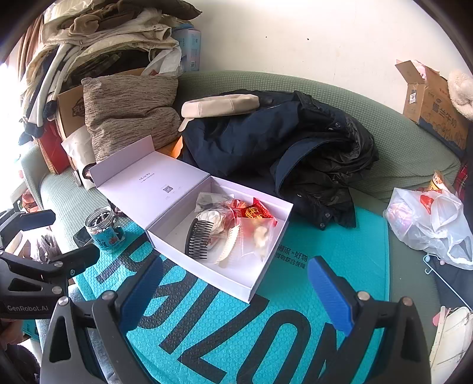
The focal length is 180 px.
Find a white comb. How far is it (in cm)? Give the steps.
Location: (229, 245)
Edges: (222, 260), (237, 224)
Span in the image = √((237 − 222)² + (260 − 224)²) = 39 px
True span ≈ 8.0 cm
Depth = focal length × true span / span in the image = 180 × 8.0 / 39 = 36.9 cm
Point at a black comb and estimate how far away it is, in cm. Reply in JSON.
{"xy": [198, 238], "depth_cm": 35.2}
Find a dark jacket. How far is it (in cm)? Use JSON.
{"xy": [281, 145], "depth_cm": 39.6}
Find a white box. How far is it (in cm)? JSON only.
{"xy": [217, 274], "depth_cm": 26.6}
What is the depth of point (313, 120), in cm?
36.0
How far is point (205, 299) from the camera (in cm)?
28.2
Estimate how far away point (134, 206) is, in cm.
35.1
